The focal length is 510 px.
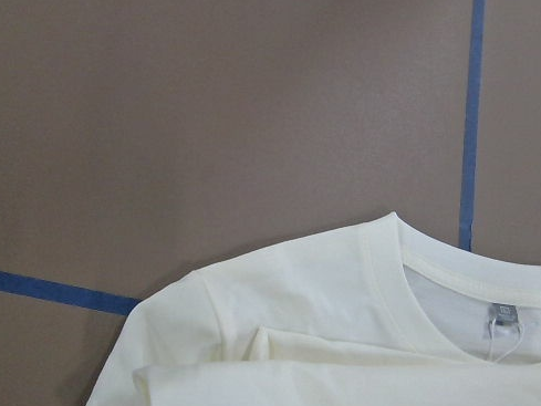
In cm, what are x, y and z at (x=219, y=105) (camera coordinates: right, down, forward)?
(-3.2, -6.1, 32.1)

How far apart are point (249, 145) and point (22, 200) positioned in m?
0.135

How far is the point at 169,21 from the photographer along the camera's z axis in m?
0.326

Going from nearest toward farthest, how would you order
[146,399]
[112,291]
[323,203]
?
[146,399] → [112,291] → [323,203]

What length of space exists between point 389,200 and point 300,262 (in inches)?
3.01

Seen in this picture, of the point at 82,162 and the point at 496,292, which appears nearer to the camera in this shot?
the point at 82,162

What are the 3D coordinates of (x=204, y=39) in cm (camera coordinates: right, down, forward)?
(-4.3, -10.5, 33.0)

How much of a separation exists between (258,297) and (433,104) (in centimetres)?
18.5

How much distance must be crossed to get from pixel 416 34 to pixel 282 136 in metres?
0.133

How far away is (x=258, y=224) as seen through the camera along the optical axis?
310 millimetres

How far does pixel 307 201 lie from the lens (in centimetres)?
32.2

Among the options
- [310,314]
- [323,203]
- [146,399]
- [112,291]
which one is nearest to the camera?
[146,399]

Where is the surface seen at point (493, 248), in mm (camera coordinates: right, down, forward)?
(147, 30, 349)

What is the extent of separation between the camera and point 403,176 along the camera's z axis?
344mm

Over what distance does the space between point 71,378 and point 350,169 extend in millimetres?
205

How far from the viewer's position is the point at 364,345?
303 millimetres

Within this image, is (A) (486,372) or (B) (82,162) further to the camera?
(A) (486,372)

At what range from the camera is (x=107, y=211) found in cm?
28.8

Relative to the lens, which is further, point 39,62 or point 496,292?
point 496,292

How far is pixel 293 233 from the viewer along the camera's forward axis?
31.4cm

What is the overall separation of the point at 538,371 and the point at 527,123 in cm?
17.2

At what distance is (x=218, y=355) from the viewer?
0.914ft

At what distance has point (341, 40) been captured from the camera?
357 millimetres
